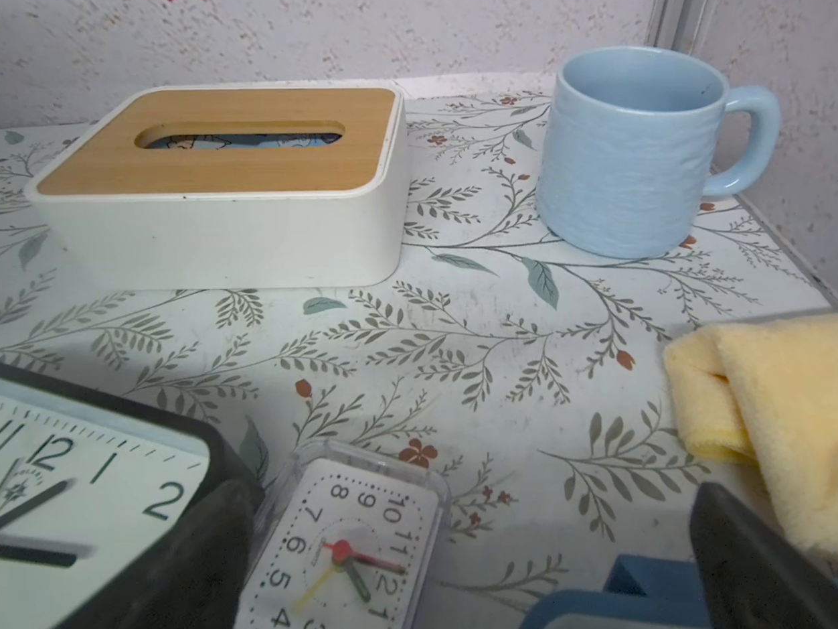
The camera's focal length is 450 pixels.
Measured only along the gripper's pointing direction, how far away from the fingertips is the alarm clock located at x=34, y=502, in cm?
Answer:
The along-axis distance from the fingertips to the alarm clock located at x=34, y=502 works out to 3.5 cm.
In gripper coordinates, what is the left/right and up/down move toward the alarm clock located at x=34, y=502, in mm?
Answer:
The alignment correction needed for the alarm clock located at x=34, y=502 in the gripper frame is 145 mm left and 46 mm down.
